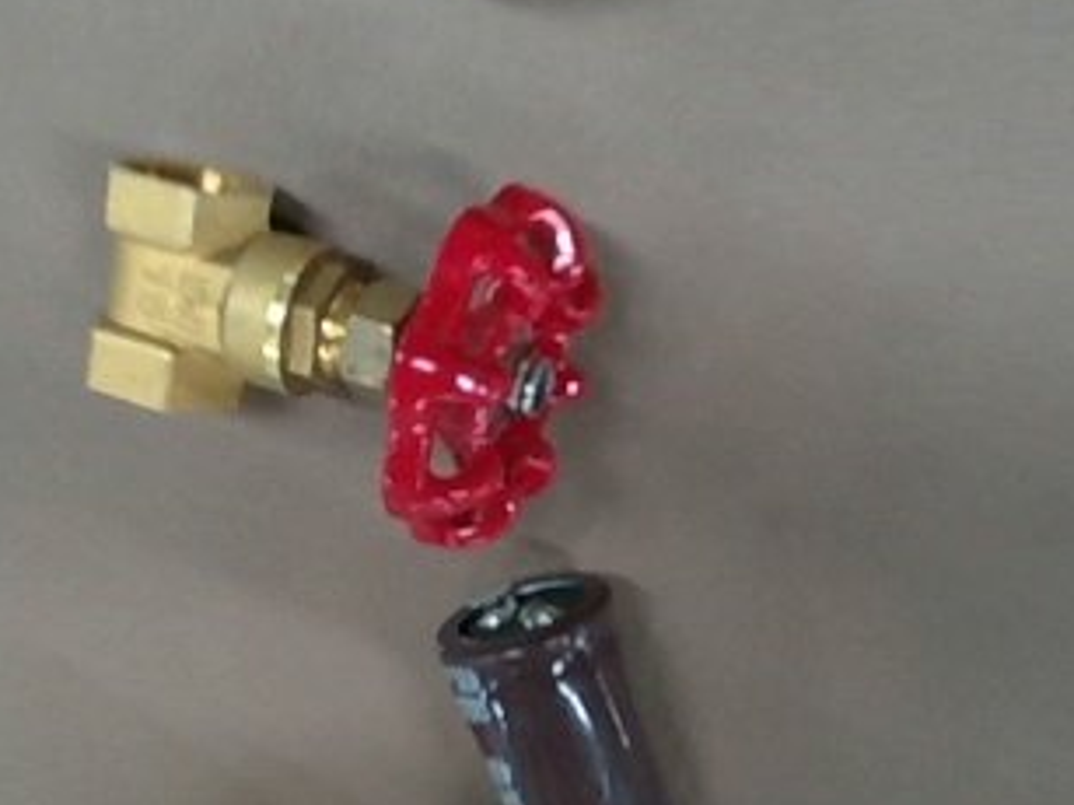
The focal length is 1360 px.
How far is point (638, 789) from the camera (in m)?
0.219
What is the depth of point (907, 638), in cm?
23.0
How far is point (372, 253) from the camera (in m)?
0.217
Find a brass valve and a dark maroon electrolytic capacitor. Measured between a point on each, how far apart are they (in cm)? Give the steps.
Brass valve: at (229, 302), depth ~ 19.5 cm
Dark maroon electrolytic capacitor: at (533, 652), depth ~ 20.9 cm
Difference in the image plane ~ 6.8 cm
Depth difference = 20.9 - 19.5 = 1.4 cm
Total distance = sqrt(difference in the image plane**2 + depth difference**2) = sqrt(6.8**2 + 1.4**2) = 6.9 cm
